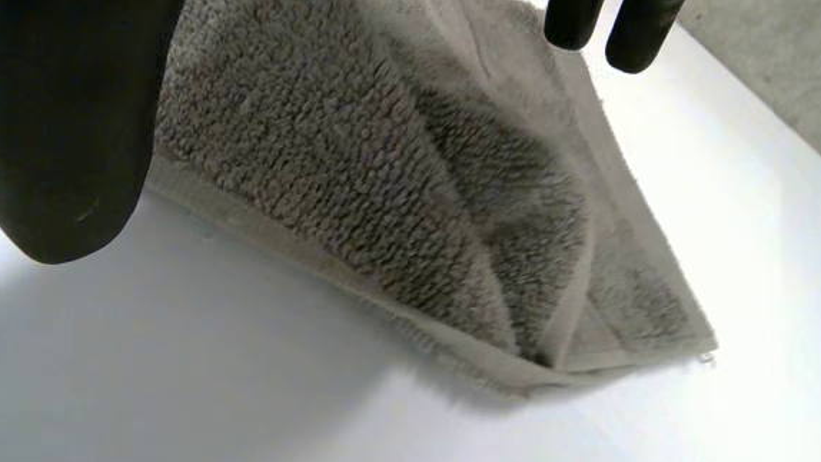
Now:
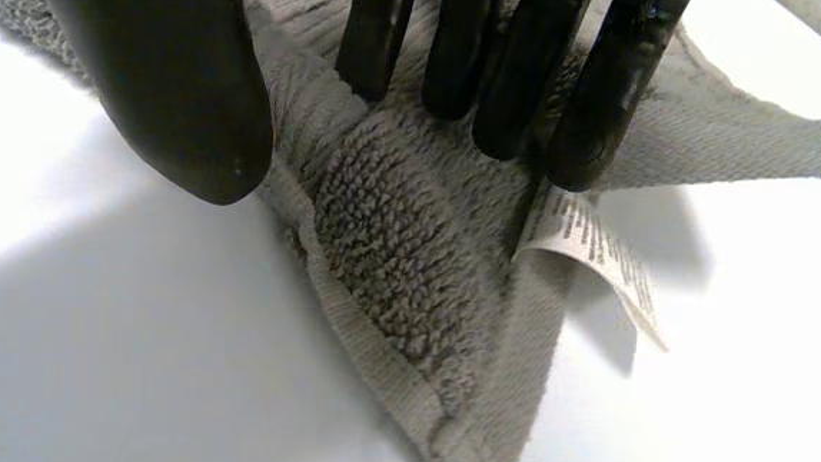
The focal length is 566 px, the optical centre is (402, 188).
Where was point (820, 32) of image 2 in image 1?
[678, 20]
